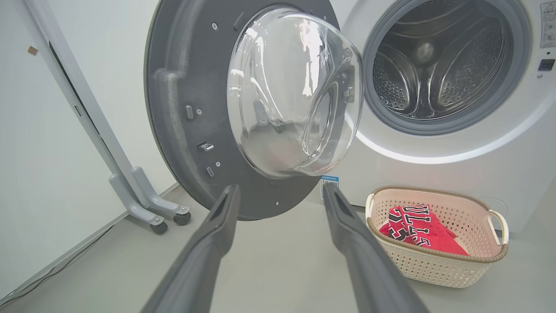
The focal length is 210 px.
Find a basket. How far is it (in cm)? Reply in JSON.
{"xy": [433, 266], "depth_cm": 49.8}
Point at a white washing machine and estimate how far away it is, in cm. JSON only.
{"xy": [456, 131], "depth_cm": 53.1}
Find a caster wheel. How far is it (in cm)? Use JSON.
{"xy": [182, 220], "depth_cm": 67.9}
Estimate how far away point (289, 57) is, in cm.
32.1
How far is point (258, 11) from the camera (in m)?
0.283
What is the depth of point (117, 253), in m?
0.594
